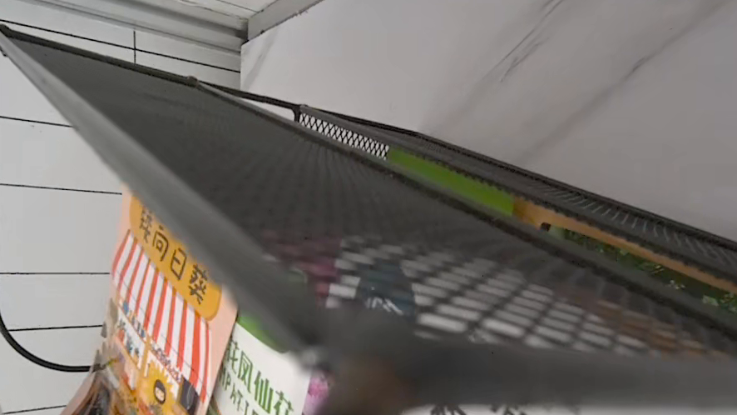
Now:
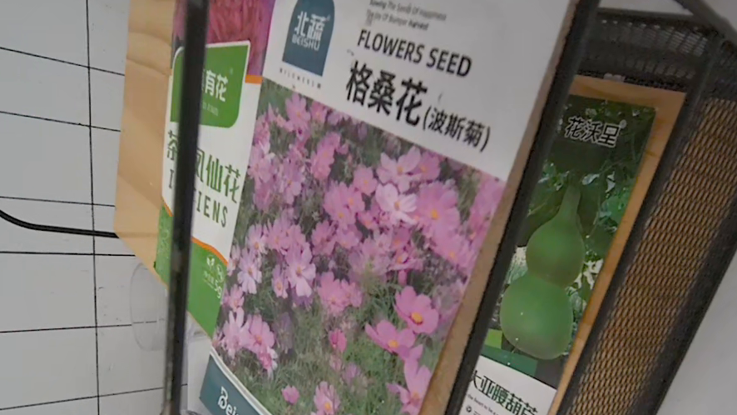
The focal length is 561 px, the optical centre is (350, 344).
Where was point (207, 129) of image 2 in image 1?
[250, 336]
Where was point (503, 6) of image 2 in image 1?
out of view
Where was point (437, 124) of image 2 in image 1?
out of view
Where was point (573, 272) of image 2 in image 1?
out of view
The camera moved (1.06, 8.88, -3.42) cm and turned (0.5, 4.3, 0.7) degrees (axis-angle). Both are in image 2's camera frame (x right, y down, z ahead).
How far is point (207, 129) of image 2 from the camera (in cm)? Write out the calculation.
Match in image 1: (250, 336)
Lens distortion: small, but non-square pixels can throw off triangulation
Depth by eye ≈ 24.2 cm
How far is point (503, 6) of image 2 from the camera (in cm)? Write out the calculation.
Match in image 1: out of view, so can't triangulate
Depth by eye ≈ 12.8 cm
